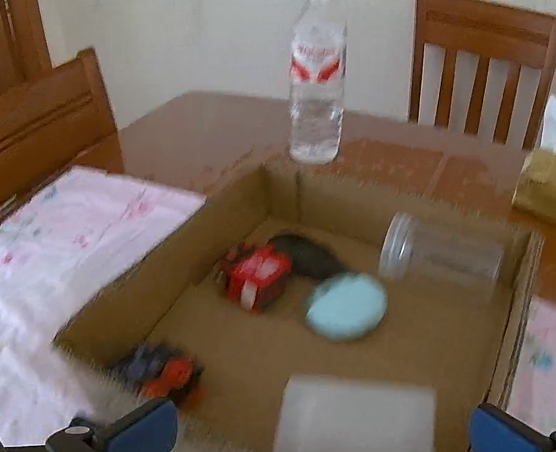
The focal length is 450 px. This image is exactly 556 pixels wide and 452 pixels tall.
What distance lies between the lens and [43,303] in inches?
14.93

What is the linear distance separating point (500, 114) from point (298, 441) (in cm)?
110.7

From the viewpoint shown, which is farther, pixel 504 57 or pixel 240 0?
pixel 240 0

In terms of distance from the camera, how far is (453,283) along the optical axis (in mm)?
327

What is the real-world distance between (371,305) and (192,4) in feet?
4.662

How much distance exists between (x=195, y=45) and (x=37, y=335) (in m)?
1.368

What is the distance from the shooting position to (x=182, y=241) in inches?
13.55

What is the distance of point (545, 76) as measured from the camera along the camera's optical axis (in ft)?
3.138

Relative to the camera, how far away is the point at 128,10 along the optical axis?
154.8cm

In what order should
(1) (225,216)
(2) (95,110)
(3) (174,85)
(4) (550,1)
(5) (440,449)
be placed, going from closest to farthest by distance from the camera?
(5) (440,449) < (1) (225,216) < (2) (95,110) < (4) (550,1) < (3) (174,85)

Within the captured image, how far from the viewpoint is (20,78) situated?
1831 mm

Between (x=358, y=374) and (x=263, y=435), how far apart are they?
7.7 cm

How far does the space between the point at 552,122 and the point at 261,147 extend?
0.354 metres

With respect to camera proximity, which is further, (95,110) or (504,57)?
(504,57)

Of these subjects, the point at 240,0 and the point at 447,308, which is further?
the point at 240,0

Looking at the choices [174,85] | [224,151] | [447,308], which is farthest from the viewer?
[174,85]

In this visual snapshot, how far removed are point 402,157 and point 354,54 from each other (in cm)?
82.7

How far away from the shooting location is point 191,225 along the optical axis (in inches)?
13.69

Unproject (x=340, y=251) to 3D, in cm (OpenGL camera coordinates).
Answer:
(5.4, -2.2, -39.3)

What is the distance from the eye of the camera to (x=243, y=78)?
1.492m

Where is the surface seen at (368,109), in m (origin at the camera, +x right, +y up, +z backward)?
(0.265, 0.356, -1.330)

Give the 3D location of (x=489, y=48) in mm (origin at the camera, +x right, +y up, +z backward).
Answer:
(511, 467, -1001)

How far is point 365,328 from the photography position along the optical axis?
0.306 m
